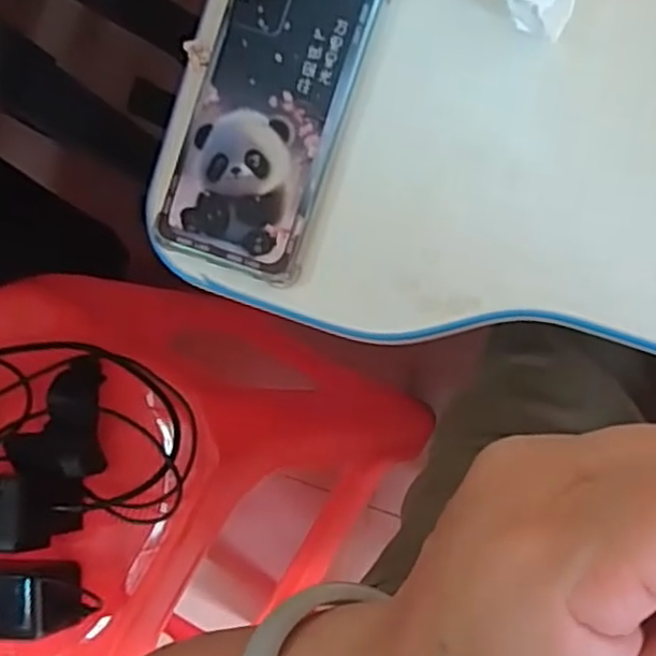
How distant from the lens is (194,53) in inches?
16.90

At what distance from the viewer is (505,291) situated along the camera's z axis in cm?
36.5

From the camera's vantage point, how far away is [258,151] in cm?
39.8

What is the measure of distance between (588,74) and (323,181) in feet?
0.467

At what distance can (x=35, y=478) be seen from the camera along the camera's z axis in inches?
23.73

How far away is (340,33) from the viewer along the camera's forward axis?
0.394 metres

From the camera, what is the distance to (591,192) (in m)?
0.352

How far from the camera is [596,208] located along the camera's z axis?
13.80 inches

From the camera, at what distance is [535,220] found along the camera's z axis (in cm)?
36.1

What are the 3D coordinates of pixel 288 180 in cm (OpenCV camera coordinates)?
(-1.2, -7.0, 39.0)

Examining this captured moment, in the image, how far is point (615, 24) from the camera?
1.152 feet

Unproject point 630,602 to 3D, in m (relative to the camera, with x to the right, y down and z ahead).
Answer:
(0.051, 0.046, 0.105)

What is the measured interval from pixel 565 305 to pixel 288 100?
0.173 m

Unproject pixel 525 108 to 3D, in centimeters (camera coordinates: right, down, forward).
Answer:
(10.3, -10.8, 36.4)
